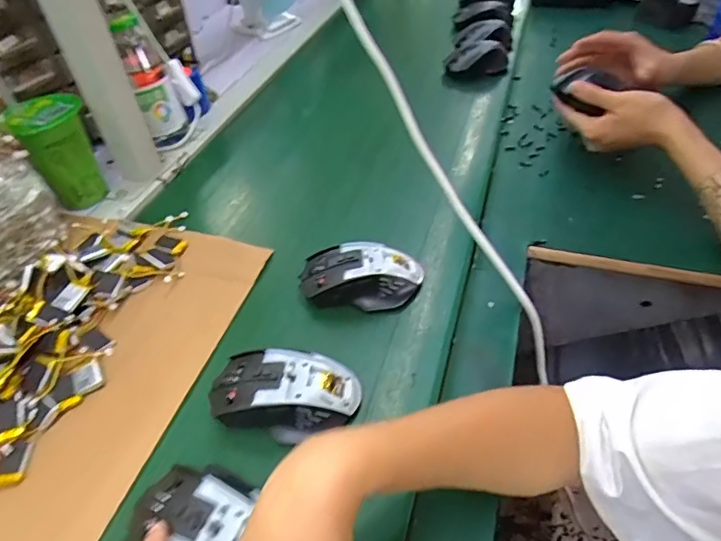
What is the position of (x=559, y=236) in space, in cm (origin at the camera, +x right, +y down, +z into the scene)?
(21.0, -3.5, 52.5)

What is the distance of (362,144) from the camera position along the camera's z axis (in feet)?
3.686

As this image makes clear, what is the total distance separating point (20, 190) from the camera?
1.614 feet

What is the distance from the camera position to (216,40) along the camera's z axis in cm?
104.4

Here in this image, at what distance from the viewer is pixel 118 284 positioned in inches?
19.26

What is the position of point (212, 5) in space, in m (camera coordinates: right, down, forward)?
(-0.340, -0.608, 1.148)

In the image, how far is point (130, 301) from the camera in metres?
0.496

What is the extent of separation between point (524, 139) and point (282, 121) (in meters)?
0.634

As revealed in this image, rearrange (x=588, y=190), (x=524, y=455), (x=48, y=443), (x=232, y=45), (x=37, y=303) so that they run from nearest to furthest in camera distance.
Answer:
(x=524, y=455) < (x=48, y=443) < (x=37, y=303) < (x=588, y=190) < (x=232, y=45)

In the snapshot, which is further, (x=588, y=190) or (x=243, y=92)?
(x=243, y=92)

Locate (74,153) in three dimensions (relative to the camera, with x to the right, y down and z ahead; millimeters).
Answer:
(-336, -137, 585)

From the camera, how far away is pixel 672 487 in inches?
11.43

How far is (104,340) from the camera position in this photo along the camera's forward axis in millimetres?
451

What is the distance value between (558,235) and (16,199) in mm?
548

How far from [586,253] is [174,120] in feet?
1.865

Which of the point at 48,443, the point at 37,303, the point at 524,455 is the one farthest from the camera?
the point at 37,303

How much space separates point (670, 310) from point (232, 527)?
1.554ft

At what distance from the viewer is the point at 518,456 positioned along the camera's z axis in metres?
0.304

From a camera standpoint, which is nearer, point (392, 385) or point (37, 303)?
point (392, 385)

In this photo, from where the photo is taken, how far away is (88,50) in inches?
21.33

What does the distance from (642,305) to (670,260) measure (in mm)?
55

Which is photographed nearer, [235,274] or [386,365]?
[386,365]

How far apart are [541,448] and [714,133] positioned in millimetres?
1081
